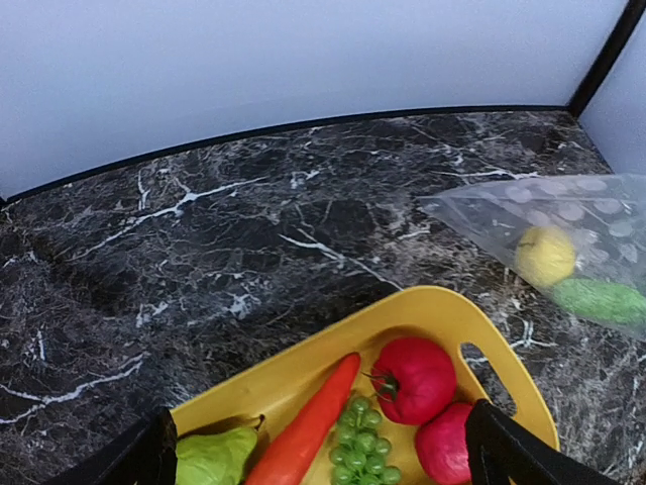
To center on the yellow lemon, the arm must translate right.
